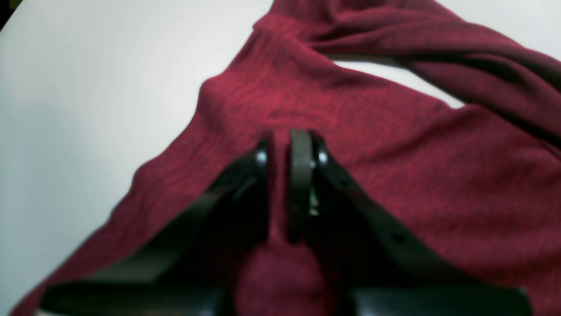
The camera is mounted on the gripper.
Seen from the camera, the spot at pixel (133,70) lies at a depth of 16.5 centimetres.
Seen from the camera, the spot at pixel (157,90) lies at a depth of 15.6 centimetres.
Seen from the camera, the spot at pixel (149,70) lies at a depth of 16.3 centimetres.
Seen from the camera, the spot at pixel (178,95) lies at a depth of 15.3 centimetres.
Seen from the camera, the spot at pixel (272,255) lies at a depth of 10.8 centimetres.
